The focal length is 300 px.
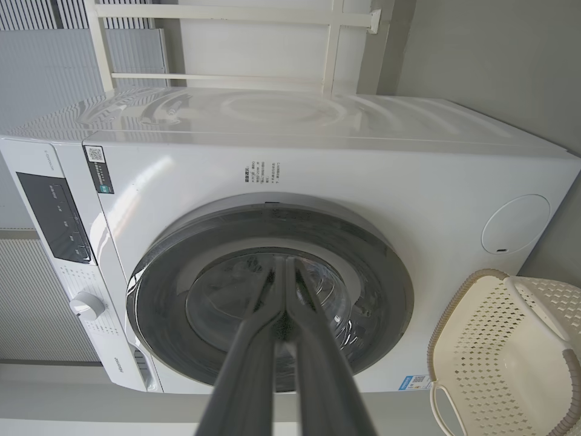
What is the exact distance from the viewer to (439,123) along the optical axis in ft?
1.671

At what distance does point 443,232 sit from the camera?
1.461 feet

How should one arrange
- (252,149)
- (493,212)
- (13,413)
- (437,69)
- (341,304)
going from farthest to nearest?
(13,413) → (437,69) → (341,304) → (493,212) → (252,149)

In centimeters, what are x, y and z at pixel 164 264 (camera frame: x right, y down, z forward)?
(-17.2, 6.5, 39.8)

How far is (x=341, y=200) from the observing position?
1.337 feet

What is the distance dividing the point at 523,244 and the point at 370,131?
0.983 feet

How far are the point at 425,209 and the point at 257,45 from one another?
32.85 inches

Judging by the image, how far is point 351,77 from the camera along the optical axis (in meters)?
1.055

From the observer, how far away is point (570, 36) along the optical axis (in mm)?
434

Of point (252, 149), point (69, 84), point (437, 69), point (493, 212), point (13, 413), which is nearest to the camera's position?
point (252, 149)

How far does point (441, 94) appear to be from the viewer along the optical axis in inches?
29.50

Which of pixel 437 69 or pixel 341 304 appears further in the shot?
pixel 437 69

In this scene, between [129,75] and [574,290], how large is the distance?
1243mm

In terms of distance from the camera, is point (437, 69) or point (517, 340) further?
point (437, 69)

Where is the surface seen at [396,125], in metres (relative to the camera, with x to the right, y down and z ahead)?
(0.170, -0.150, 0.481)

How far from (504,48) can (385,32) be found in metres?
0.421

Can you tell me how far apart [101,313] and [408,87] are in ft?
3.173

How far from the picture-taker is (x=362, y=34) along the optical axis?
3.240ft

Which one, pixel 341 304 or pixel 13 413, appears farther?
pixel 13 413

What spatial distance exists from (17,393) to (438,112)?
86.41 inches

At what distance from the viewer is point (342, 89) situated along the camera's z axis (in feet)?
3.499

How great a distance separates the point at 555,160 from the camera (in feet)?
1.299

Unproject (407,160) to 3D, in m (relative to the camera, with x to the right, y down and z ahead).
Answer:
(0.148, -0.074, 0.381)
